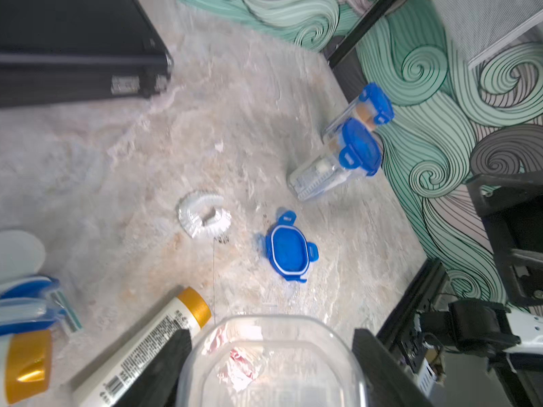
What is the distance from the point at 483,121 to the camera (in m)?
0.609

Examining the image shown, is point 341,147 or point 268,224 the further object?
point 268,224

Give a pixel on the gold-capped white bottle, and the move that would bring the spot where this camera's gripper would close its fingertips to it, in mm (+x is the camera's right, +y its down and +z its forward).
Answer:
(158, 334), offset (-110, 68, 125)

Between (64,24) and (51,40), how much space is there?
0.092ft

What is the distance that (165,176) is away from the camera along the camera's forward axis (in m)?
0.304

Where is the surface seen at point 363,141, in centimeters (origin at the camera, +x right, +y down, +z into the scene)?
(13.8, -8.6, 34.8)

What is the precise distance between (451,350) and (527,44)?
659 mm

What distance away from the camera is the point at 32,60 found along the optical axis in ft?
0.675

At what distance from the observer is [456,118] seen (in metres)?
0.642

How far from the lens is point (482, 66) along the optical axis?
0.591 m

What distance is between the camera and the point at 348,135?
1.091ft

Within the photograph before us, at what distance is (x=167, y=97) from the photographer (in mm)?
351

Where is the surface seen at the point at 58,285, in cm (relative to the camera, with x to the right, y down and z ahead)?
(-18.3, 6.6, 19.3)

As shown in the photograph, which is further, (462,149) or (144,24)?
(462,149)

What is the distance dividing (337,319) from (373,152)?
263 millimetres

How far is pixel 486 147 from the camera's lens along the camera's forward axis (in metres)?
0.614

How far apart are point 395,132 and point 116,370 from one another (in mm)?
849

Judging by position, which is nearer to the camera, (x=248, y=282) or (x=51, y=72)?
(x=51, y=72)
